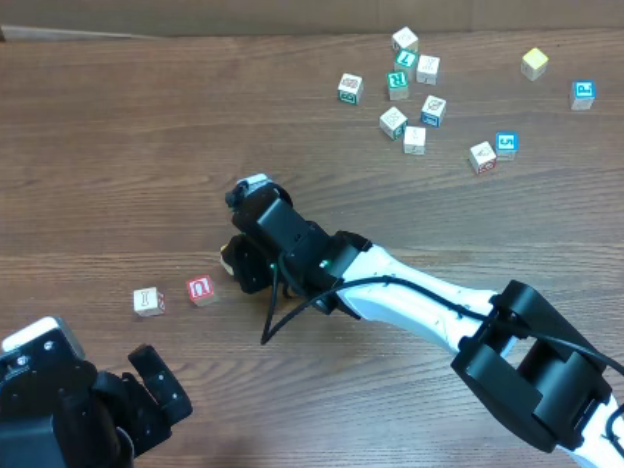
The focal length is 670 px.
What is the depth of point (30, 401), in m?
0.382
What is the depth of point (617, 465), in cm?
60.1
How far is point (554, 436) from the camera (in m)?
0.543
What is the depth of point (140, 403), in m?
0.522
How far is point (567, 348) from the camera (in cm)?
54.9
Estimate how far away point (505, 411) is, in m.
0.537
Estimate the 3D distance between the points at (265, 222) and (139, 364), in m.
0.201
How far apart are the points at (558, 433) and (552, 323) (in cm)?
9.0
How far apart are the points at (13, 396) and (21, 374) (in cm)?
2.9
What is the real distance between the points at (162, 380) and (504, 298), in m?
0.285
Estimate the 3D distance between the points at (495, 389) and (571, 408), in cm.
7.6
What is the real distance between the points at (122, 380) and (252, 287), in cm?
30.9
